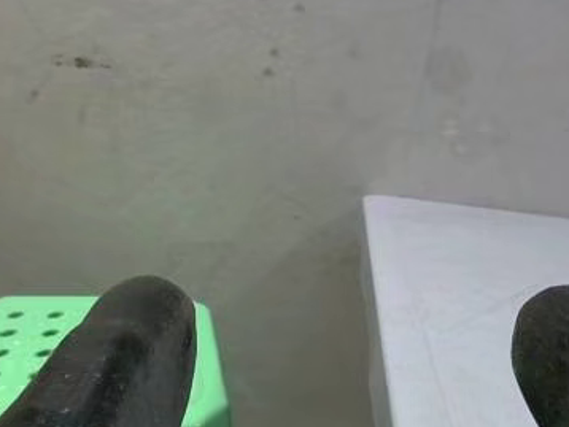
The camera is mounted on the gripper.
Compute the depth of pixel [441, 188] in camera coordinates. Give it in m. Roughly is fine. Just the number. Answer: 0.81
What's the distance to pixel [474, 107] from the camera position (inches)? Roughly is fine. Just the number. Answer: 31
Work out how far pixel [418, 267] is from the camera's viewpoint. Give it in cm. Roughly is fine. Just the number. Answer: 54
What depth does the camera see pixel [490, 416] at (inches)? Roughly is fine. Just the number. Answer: 13
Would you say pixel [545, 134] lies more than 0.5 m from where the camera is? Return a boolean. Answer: True
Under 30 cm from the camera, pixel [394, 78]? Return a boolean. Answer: False
